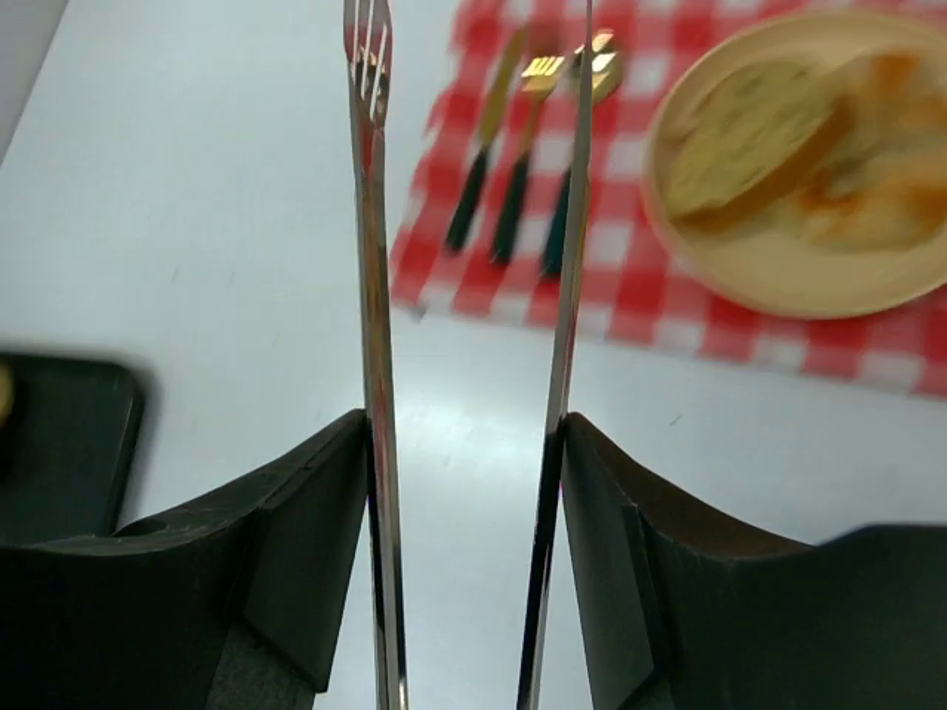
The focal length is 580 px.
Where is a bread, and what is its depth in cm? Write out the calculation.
Pixel: (771, 122)
Edges: (685, 223), (814, 71)
Apparent size = sqrt((814 - 685)**2 + (223 - 71)**2) = 199 px
True size ~ 11.0 cm
Distance from the camera = focal length * true size / apparent size = 580 * 11.0 / 199 = 32.1 cm
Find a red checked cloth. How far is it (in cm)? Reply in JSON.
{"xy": [642, 299], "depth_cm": 36.3}
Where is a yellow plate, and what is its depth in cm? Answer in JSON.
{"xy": [777, 274], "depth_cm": 33.5}
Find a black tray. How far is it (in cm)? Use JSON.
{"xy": [70, 429], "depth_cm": 49.6}
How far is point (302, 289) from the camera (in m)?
0.458
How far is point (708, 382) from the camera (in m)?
0.350
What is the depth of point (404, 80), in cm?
47.1
